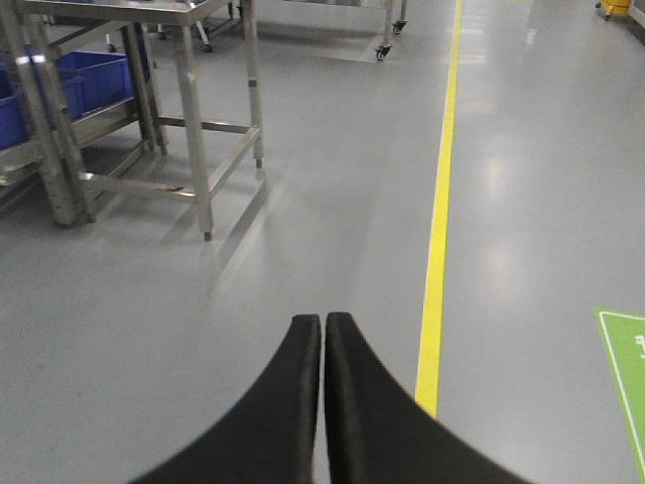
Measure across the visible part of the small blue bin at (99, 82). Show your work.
Actual size ≈ 26.3 cm
Opposite edges: (87, 51), (108, 104)
Size in pixels = √((108 − 87)² + (104 − 51)²) = 57 px
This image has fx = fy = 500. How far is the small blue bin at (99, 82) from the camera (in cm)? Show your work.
Distance = focal length × actual size ÷ size in pixels = 500 × 26.3 ÷ 57 = 230.7 cm
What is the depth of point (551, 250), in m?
1.659
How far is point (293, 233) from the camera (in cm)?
186.9
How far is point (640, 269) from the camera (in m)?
1.751
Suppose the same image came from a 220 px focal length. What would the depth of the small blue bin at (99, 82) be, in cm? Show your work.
Distance = focal length × actual size ÷ size in pixels = 220 × 26.3 ÷ 57 = 101.5 cm
